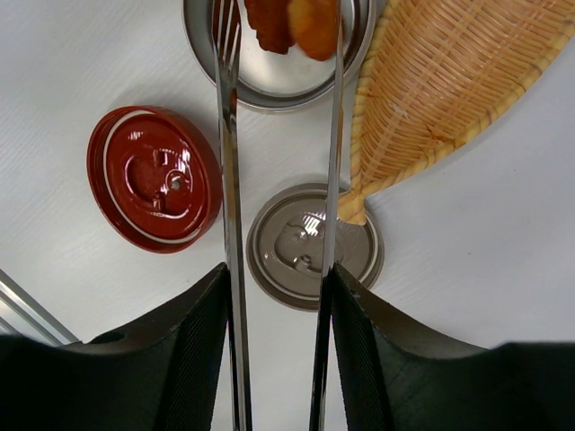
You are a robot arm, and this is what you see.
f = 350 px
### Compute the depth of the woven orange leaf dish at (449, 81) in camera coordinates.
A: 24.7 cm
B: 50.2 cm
A

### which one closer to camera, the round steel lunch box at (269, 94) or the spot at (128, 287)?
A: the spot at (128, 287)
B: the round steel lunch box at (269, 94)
B

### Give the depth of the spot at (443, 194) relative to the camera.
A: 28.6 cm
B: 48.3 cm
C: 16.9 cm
A

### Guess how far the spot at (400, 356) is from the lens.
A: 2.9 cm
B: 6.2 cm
B

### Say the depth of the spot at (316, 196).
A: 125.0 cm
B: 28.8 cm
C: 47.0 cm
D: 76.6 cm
B

